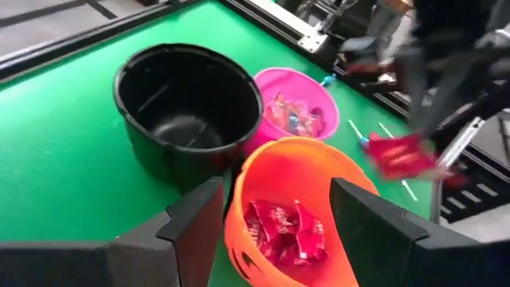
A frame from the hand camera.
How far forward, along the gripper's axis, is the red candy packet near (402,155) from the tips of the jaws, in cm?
approx. 11.3 cm

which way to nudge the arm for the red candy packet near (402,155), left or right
right

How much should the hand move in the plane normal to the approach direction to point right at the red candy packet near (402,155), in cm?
11.8 cm right / 3.0 cm down

